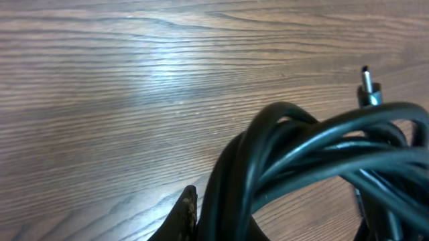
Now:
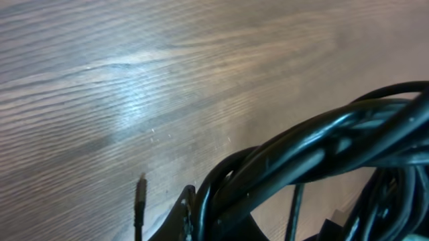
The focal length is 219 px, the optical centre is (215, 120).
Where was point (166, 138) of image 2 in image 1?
[193, 116]
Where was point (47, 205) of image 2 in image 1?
[53, 154]
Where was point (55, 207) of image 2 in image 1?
[61, 158]
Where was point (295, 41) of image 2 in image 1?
[358, 45]
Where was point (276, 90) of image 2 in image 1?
[323, 95]
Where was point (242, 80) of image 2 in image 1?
[290, 74]
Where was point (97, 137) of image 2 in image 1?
[121, 95]
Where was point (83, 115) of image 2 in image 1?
[112, 67]
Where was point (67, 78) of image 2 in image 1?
[104, 22]
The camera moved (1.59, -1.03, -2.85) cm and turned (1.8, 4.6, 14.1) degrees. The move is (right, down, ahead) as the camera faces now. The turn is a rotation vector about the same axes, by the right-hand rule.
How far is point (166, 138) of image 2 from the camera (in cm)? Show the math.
In image 1: (193, 116)
Lens distortion: small
Corrected for the turn = (193, 116) rotated by (-1.8, -4.6, -14.1) degrees = (176, 131)
Disparity in x = 176 - 166 = 10 px
Pixels from centre = 176 - 215 = -39 px
Depth = (focal length · move right - pixels from centre · move ahead) / disparity = (219 · 1.59 - (-39) · (-2.85)) / 10 = (348.21 - 111.15) / 10 = 237.06 / 10 = 23.7 cm
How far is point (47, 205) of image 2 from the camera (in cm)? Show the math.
In image 1: (53, 154)
Lens distortion: small
Corrected for the turn = (53, 154) rotated by (-1.8, -4.6, -14.1) degrees = (38, 207)
Disparity in x = 38 - 47 = -9 px, too small to triangulate
Estimated depth ≈ 19.3 cm
